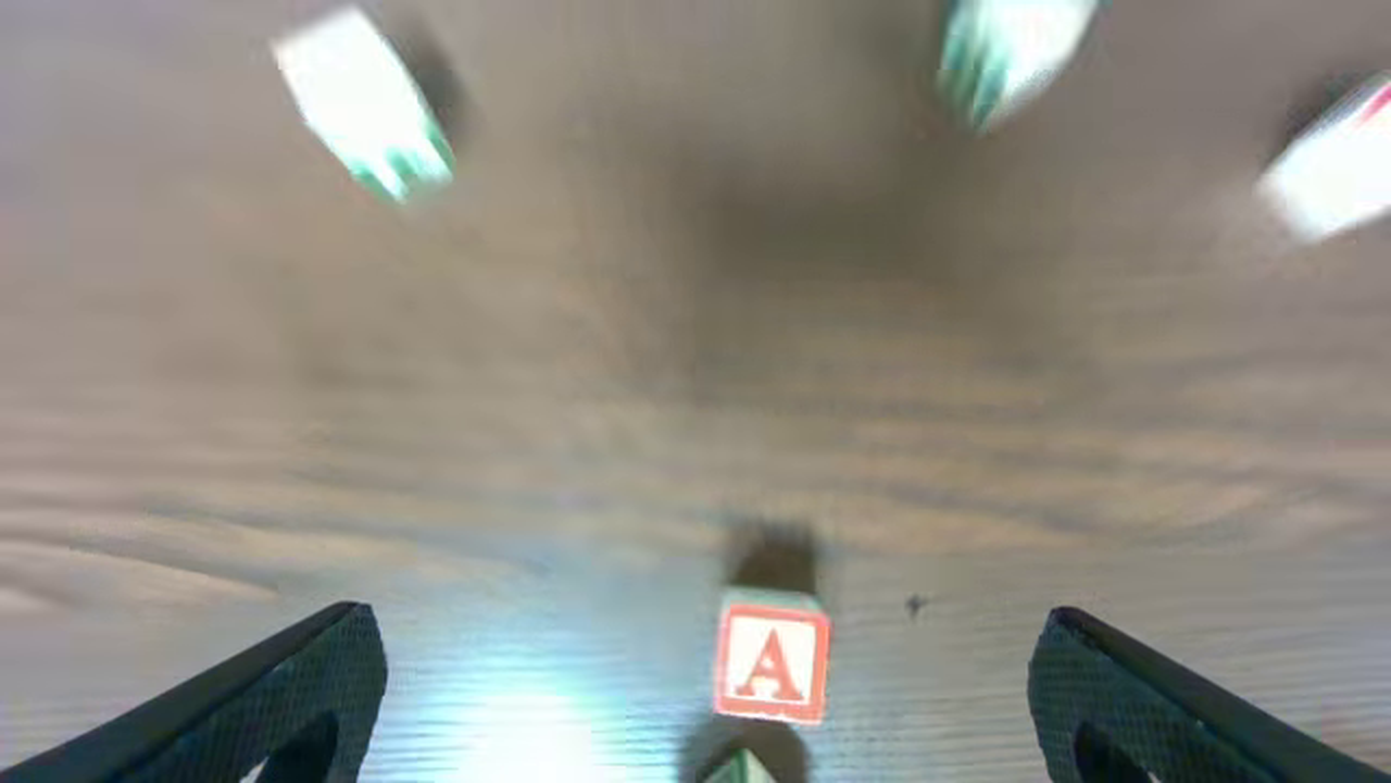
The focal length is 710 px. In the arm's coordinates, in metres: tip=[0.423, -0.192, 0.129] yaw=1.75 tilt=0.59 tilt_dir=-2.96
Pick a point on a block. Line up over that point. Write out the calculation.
Block: at (774, 623)
Going straight down, the gripper lands at: (695, 549)
Gap right in the picture ≈ 0.023 m
Gap up in the picture ≈ -0.017 m
Picture right, in the arm's axes = (cos(yaw), sin(yaw)) = (cos(1.75), sin(1.75)) = (-0.178, 0.984)
Picture up, in the arm's axes = (-sin(yaw), cos(yaw)) = (-0.984, -0.178)
Move = gap right × picture right + gap up × picture up = 0.023 × (-0.178, 0.984) + (-0.017) × (-0.984, -0.178) = (0.013, 0.026) m
New position = tip + move = (0.423, -0.192) + (0.013, 0.026) = (0.436, -0.166) m
Length of the move = √(0.013² + 0.026²) = 0.029 m
Lined up before moving (within 0.02 m)? 0.029 ≥ 0.02, so no
